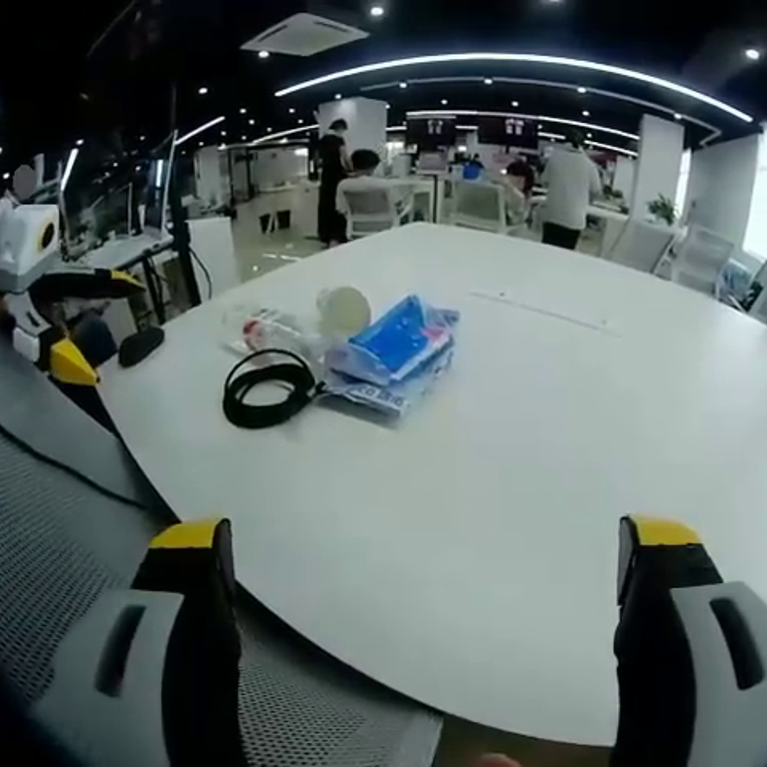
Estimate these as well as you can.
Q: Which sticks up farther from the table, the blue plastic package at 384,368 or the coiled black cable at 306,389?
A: the blue plastic package
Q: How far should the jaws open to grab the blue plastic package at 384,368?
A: 9.3 cm
